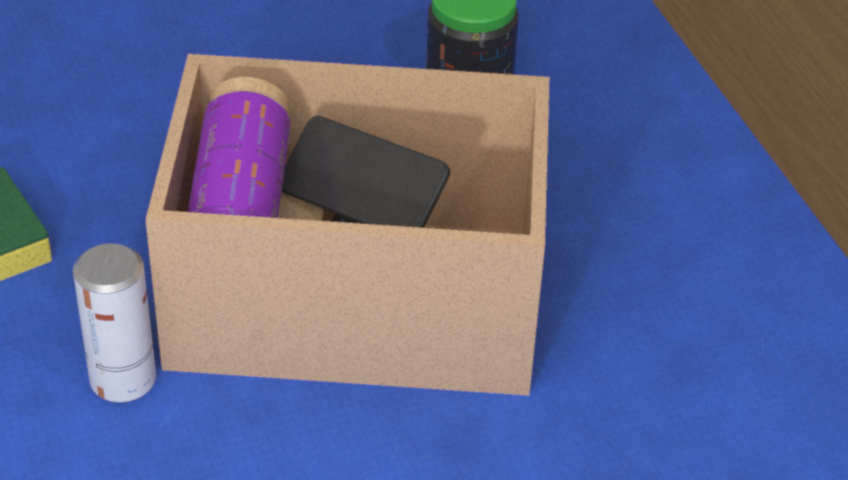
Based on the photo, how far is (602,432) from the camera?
1.45 metres

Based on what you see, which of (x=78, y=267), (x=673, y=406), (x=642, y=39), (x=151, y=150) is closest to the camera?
(x=78, y=267)

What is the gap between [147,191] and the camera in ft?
5.36

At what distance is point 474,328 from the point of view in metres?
1.42

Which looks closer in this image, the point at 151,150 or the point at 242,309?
the point at 242,309

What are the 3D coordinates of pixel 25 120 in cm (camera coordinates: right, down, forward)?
(-37.3, -11.2, 170.0)

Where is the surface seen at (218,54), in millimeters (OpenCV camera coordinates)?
(-201, -182, 1778)

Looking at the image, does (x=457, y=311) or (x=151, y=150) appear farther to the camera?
(x=151, y=150)

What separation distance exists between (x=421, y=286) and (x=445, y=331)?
0.05 meters

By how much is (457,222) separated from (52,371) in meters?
0.38

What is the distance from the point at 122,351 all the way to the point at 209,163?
16.1 centimetres

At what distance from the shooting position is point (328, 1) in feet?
6.05

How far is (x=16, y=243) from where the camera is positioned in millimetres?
1534

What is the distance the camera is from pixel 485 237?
136.0cm

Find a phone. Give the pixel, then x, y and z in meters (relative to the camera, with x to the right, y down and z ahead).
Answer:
(363, 176), at (-0.048, -0.051, 1.445)

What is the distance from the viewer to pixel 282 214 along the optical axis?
1.47 meters

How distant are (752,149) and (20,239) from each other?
0.67 metres

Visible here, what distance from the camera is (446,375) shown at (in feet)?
4.80

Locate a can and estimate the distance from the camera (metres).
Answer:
[115,322], 1.387 metres
